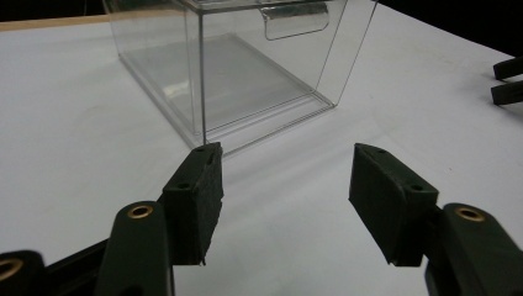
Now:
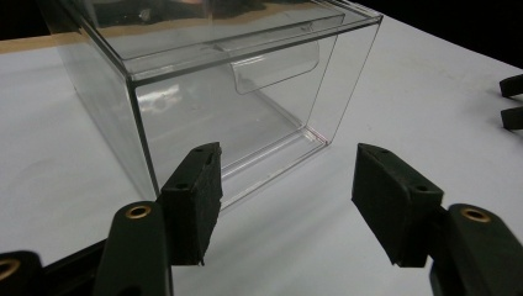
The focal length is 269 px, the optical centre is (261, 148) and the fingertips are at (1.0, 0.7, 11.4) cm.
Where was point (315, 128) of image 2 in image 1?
[322, 93]
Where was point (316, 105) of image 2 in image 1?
[323, 76]
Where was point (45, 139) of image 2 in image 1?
[96, 91]
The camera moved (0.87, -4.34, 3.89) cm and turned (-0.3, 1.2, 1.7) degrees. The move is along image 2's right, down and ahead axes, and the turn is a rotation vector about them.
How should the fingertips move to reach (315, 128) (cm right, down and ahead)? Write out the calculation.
Match in image 1: (322, 93)
Lens distortion: small
Corrected for the turn = (322, 93) rotated by (0.3, -1.2, -1.7) degrees = (314, 90)
Disparity in y = 90 − 128 = -38 px
Pixels from centre = 90 − 148 = -58 px
Depth = (focal length × move down − pixels from centre × move ahead) ÷ disparity = (269 × (-4.34) − (-58) × 3.89) ÷ (-38) = (-1167.46 − (-225.62)) ÷ (-38) = -941.84 ÷ (-38) = 24.8 cm
Right of the camera = (x − centre x) × depth ÷ focal length = (315 − 261) × 24.8 ÷ 269 = 5.0 cm
Down from the camera = (y − centre y) × depth ÷ focal length = (128 − 148) × 24.8 ÷ 269 = -1.8 cm
Offset = (right, down, depth) − fingertips = (5.0, -1.8, 24.8) − (1.0, 0.7, 11.4) = (4.0, -2.5, 13.4) cm
If I closed now, would that point be between the fingertips? no
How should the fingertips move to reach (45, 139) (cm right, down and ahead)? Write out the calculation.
Match in image 1: (96, 91)
Lens distortion: small
Corrected for the turn = (96, 91) rotated by (0.3, -1.2, -1.7) degrees = (86, 94)
Disparity in y = 94 − 139 = -45 px
Pixels from centre = 94 − 148 = -54 px
Depth = (focal length × move down − pixels from centre × move ahead) ÷ disparity = (269 × (-4.34) − (-54) × 3.89) ÷ (-45) = (-1167.46 − (-210.06)) ÷ (-45) = -957.4 ÷ (-45) = 21.3 cm
Right of the camera ≈ -17.4 cm
Down from the camera ≈ -0.7 cm
Offset = (right, down, depth) − fingertips = (-17.4, -0.7, 21.3) − (1.0, 0.7, 11.4) = (-18.4, -1.4, 9.9) cm
If I closed now, would that point be between the fingertips? no
